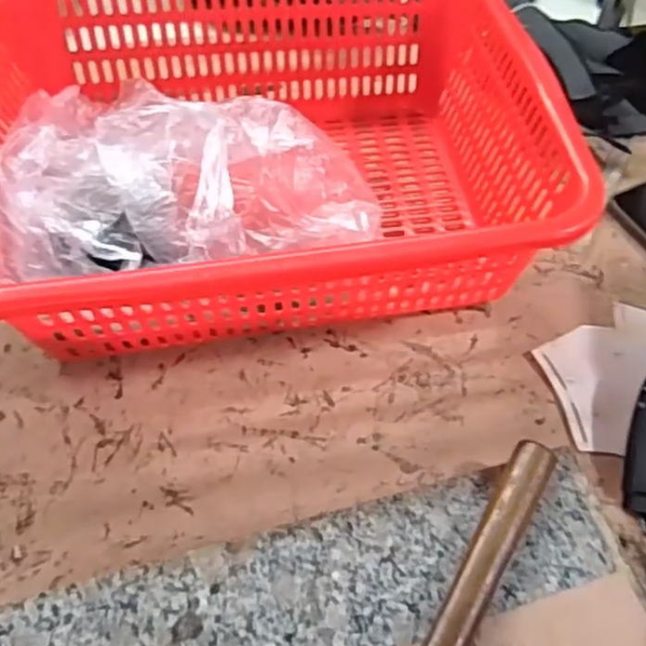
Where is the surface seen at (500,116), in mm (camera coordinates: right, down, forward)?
(147, -171, 566)

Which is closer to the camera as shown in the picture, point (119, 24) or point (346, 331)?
point (346, 331)

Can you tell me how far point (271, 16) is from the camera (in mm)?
619

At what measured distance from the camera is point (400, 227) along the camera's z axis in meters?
0.593

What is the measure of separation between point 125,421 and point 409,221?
270 mm

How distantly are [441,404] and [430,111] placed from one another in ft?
1.047

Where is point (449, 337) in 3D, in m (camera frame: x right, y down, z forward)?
(0.098, 0.010, 0.545)

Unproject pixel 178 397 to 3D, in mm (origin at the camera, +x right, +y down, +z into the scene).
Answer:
(-98, 50, 518)

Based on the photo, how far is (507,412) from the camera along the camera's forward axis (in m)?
0.506

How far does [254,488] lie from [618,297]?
0.319 m

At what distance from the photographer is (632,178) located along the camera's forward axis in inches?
24.88

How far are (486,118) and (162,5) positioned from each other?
0.290 m

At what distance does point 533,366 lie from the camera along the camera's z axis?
0.527m

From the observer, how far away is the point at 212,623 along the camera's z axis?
41.7 centimetres

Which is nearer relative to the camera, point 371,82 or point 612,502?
point 612,502

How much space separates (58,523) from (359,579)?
189 millimetres

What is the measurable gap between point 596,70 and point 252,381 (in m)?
0.443

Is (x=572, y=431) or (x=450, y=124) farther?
(x=450, y=124)

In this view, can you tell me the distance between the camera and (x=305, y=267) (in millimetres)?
423

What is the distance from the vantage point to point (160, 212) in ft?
1.675

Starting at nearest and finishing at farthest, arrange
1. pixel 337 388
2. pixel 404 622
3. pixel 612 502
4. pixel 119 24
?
1. pixel 404 622
2. pixel 612 502
3. pixel 337 388
4. pixel 119 24

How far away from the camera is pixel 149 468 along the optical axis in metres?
0.489

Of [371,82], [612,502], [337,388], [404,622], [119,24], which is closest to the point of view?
[404,622]
